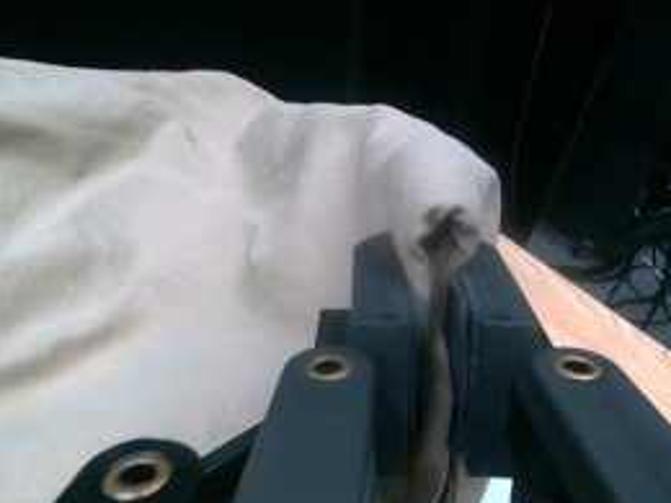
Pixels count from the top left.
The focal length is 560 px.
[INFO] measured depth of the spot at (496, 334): 3 in
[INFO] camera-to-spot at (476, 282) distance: 3 in
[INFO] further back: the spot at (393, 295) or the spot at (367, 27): The spot at (367, 27)
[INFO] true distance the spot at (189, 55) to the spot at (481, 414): 35 in
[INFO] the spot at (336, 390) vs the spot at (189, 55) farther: The spot at (189, 55)
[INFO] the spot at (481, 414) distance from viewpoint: 3 in
